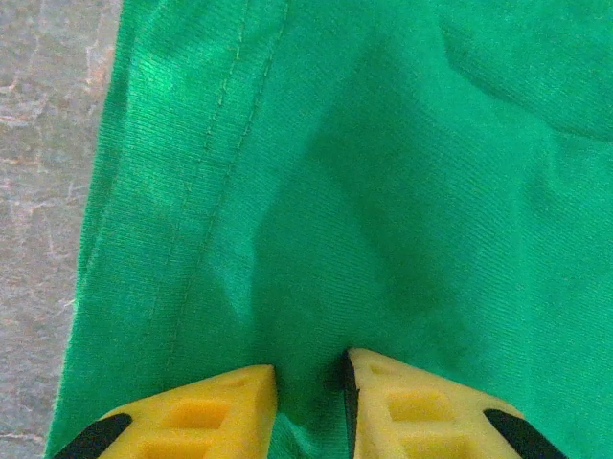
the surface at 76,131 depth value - 7.6 cm
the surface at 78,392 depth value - 8.4 cm
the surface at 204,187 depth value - 7.8 cm
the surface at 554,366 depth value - 10.4 cm
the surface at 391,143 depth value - 8.1 cm
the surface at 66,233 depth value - 8.0 cm
